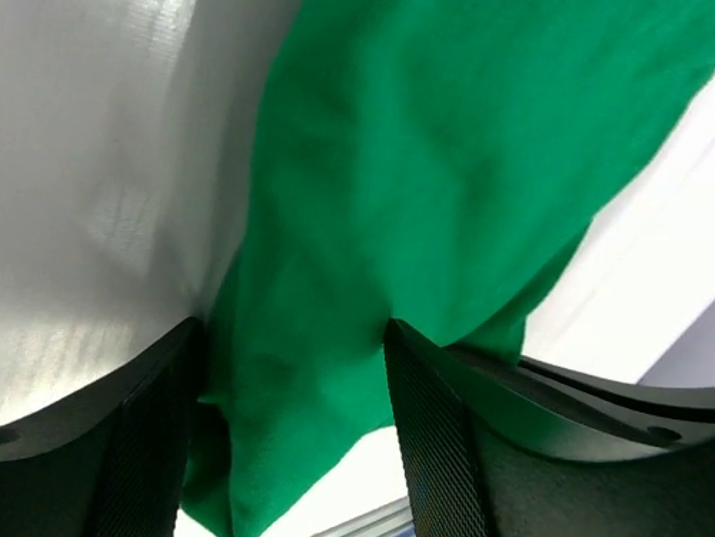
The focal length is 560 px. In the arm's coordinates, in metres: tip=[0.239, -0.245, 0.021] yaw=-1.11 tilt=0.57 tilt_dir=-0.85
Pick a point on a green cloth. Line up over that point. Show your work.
Green cloth: at (478, 76)
Spot straight below the gripper: (290, 335)
Error right in the picture ≈ 0.048 m
Error up in the picture ≈ 0.061 m
Picture right, in the arm's axes = (cos(yaw), sin(yaw)) = (cos(-1.11), sin(-1.11)) = (0.445, -0.896)
Picture up, in the arm's axes = (-sin(yaw), cos(yaw)) = (0.896, 0.445)
Move = error right × picture right + error up × picture up = 0.048 × (0.445, -0.896) + 0.061 × (0.896, 0.445) = (0.076, -0.016) m
New position = tip + move = (0.239, -0.245) + (0.076, -0.016) = (0.315, -0.261) m
Distance to move = √(0.076² + (-0.016)²) = 0.078 m
Already lined up (within 0.02 m)? 0.078 ≥ 0.02, so no
